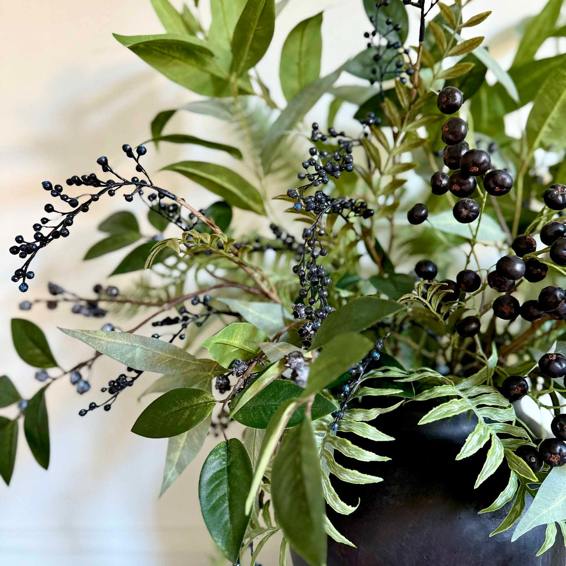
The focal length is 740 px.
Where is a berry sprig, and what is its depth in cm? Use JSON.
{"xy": [91, 198], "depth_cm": 58.9}
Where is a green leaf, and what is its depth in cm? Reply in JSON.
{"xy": [136, 349], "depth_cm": 60.6}
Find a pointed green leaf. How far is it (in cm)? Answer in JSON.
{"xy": [174, 413], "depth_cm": 58.8}
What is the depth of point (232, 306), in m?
0.73
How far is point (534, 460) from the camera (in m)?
0.60
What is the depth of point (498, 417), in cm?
61.6
